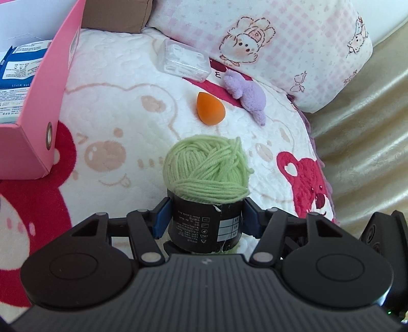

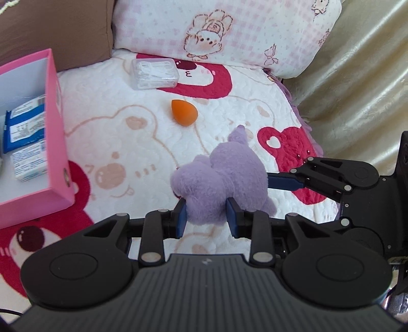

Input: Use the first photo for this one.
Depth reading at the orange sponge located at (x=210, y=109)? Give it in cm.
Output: Estimated at 26.9 centimeters.
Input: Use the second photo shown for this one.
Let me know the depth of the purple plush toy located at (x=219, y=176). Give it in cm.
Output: The purple plush toy located at (x=219, y=176) sits about 16.1 centimeters away.
